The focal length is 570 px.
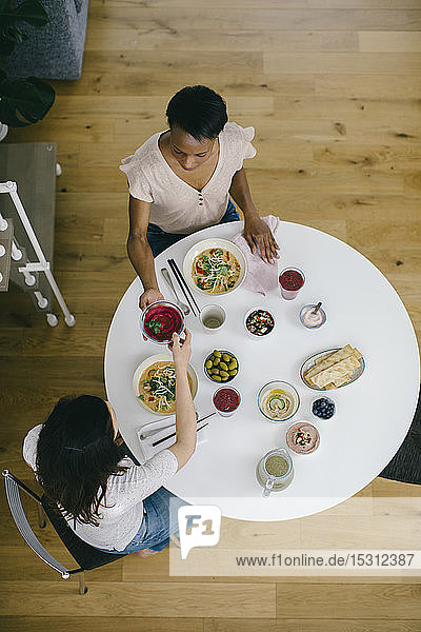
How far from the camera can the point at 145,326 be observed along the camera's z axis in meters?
1.75

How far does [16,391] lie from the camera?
2.59 meters

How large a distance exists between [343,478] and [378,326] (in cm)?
51

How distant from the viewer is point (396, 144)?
3018mm

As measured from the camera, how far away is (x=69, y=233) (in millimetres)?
2865

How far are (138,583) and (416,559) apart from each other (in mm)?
1155

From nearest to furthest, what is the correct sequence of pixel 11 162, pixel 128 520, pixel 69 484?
pixel 69 484 < pixel 128 520 < pixel 11 162

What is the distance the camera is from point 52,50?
291cm

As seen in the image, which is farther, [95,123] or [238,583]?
[95,123]

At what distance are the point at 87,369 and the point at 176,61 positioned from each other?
180cm

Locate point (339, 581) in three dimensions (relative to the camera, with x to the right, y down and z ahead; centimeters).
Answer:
(53, 109, 232)

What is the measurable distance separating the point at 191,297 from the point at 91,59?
196cm

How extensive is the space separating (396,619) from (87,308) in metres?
1.89

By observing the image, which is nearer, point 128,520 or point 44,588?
point 128,520

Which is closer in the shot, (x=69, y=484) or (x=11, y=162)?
(x=69, y=484)

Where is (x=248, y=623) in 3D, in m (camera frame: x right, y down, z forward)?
(0.15, 1.23, 2.27)

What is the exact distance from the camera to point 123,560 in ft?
7.68

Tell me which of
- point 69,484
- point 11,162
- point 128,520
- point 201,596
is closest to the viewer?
point 69,484

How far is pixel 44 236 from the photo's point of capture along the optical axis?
8.66 feet

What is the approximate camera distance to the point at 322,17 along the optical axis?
3.26 meters

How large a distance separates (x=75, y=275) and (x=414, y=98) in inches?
81.5

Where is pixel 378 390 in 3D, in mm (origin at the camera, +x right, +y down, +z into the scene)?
(531, 235, 1788)

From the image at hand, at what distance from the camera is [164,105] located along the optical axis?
3094 millimetres
